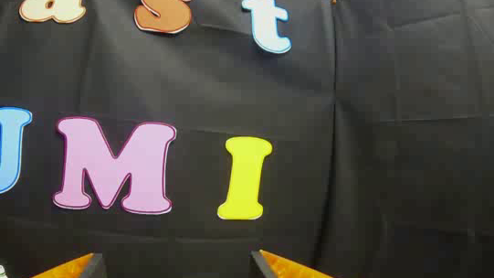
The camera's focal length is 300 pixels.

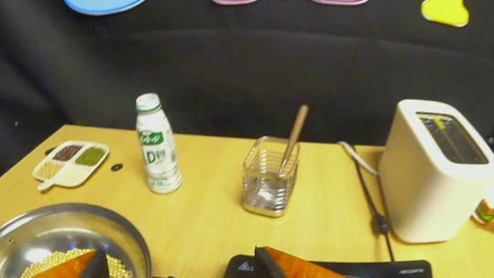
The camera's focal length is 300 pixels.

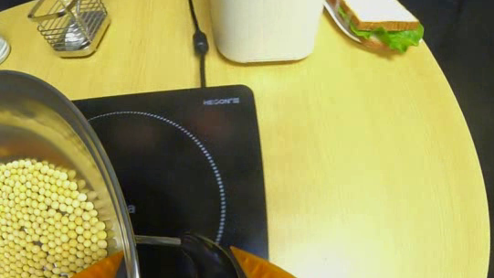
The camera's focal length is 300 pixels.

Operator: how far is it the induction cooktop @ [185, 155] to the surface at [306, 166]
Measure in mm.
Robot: 128
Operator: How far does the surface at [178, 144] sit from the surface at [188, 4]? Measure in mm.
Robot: 311
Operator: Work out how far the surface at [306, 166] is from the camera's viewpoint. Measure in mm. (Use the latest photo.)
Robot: 303
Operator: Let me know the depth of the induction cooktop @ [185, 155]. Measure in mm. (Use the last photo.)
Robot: 256
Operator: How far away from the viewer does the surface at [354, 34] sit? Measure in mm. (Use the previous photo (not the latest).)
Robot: 643
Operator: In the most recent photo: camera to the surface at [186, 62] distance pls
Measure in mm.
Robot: 370
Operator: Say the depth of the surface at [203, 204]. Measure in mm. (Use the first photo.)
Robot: 917
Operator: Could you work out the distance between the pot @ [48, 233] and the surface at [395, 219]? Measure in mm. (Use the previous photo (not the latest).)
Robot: 570
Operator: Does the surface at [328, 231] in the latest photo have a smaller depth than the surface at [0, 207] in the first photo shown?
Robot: yes
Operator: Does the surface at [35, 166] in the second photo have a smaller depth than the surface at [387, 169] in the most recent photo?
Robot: no
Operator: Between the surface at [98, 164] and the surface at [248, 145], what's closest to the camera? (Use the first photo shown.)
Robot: surface at [98, 164]
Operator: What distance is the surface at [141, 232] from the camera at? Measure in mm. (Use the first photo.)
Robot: 834
